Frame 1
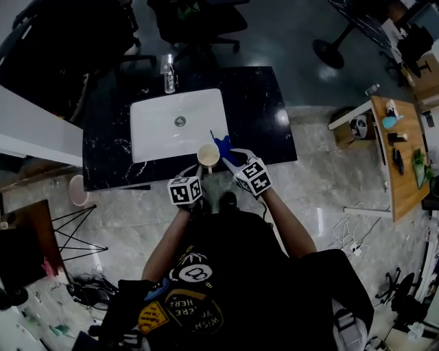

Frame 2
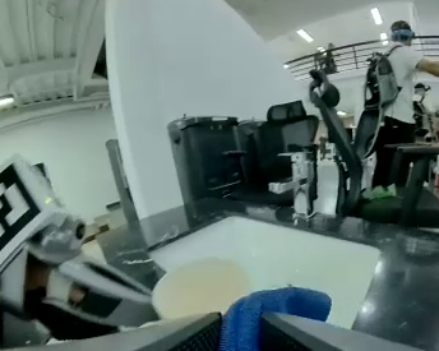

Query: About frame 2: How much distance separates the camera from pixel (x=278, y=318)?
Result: Approximately 3.0 in.
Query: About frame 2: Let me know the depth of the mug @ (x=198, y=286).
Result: 5.4 in, roughly.
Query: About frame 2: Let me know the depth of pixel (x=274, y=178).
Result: The depth is 65.1 in.
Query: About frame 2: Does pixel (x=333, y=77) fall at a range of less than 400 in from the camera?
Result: Yes
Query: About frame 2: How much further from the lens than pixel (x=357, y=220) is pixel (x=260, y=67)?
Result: Around 96.3 in deeper.
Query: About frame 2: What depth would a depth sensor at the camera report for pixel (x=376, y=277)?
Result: 7.8 in, roughly.
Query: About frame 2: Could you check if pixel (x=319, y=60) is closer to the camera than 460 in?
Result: Yes
